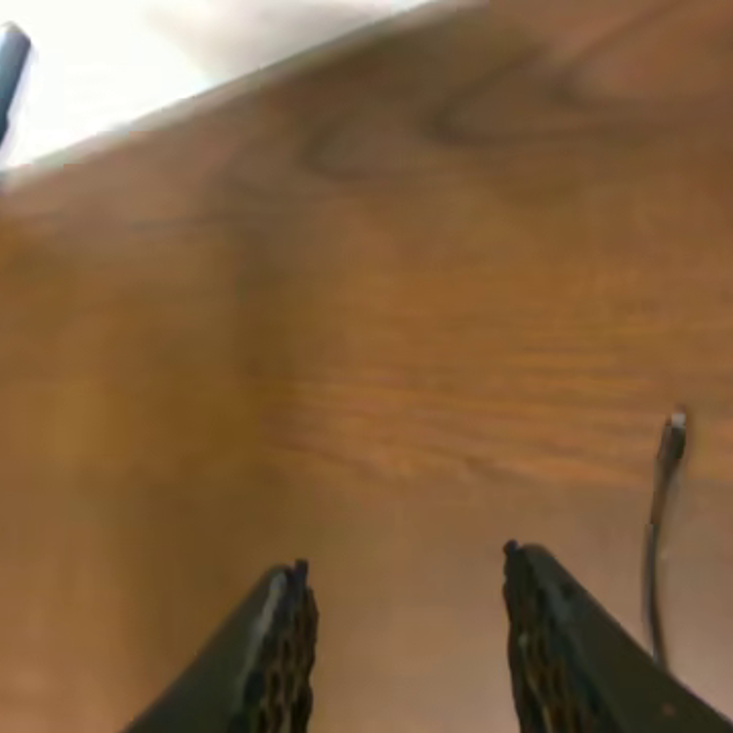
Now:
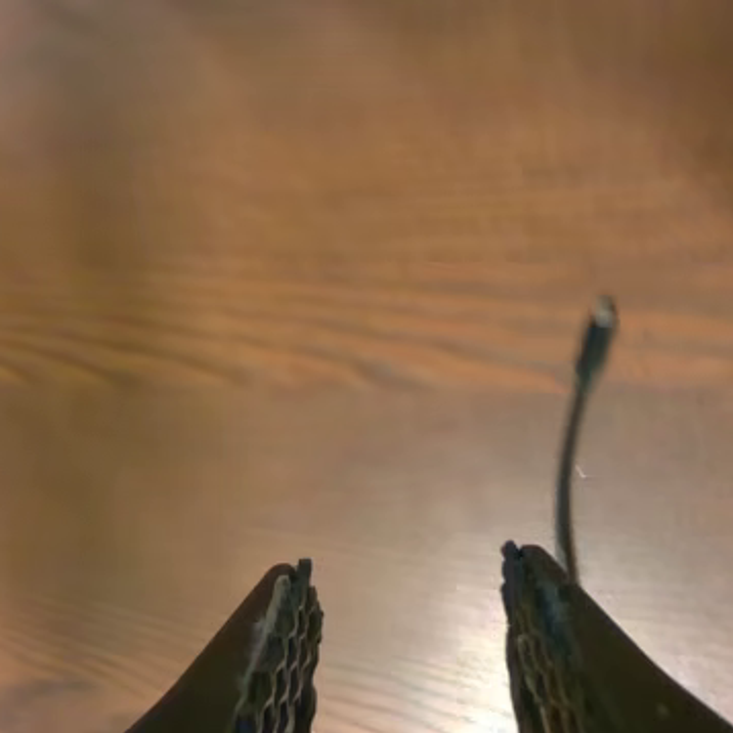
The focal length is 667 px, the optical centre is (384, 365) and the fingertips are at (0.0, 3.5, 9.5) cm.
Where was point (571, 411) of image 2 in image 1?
[656, 503]
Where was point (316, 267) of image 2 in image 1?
[437, 378]
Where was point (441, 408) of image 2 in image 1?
[542, 499]
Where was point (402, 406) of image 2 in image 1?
[507, 497]
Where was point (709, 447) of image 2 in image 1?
out of view
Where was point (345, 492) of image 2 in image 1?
[454, 571]
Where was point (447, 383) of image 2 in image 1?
[547, 478]
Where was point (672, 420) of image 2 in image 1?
out of view
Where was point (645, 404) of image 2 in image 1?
[722, 497]
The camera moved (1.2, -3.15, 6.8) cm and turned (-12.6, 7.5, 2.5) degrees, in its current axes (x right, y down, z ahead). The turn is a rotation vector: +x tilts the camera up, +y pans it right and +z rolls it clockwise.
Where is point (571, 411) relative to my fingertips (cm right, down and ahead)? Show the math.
Same point in image 1: (656, 503)
Lens distortion: small
Corrected for the turn = (656, 503) rotated by (12.6, -7.5, -2.5) degrees = (557, 342)
Parallax in y = 342 - 411 = -69 px
Pixels from centre = 342 - 365 = -23 px
Depth = (focal length × move down - pixels from centre × move ahead) / parallax = (667 × (-3.15) - (-23) × 6.8) / (-69) = (-2101.05 - (-156.4)) / (-69) = -1944.65 / (-69) = 28.2 cm
Right of the camera = (x - centre x) × depth / focal length = (571 - 384) × 28.2 / 667 = 7.9 cm
Down from the camera = (y - centre y) × depth / focal length = (411 - 365) × 28.2 / 667 = 1.9 cm
Offset = (right, down, depth) - fingertips = (7.9, 1.9, 28.2) - (0.0, 3.5, 9.5) = (7.9, -1.6, 18.7) cm
If I closed now, would that point be between the fingertips? no
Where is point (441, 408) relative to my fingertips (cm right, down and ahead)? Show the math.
Same point in image 1: (542, 499)
Lens distortion: small
Corrected for the turn = (542, 499) rotated by (12.6, -7.5, -2.5) degrees = (452, 344)
Parallax in y = 344 - 408 = -64 px
Pixels from centre = 344 - 365 = -21 px
Depth = (focal length × move down - pixels from centre × move ahead) / parallax = (667 × (-3.15) - (-21) × 6.8) / (-64) = (-2101.05 - (-142.8)) / (-64) = -1958.25 / (-64) = 30.6 cm
Right of the camera = (x - centre x) × depth / focal length = (441 - 384) × 30.6 / 667 = 2.6 cm
Down from the camera = (y - centre y) × depth / focal length = (408 - 365) × 30.6 / 667 = 2.0 cm
Offset = (right, down, depth) - fingertips = (2.6, 2.0, 30.6) - (0.0, 3.5, 9.5) = (2.6, -1.5, 21.1) cm
If I closed now, would that point be between the fingertips? no
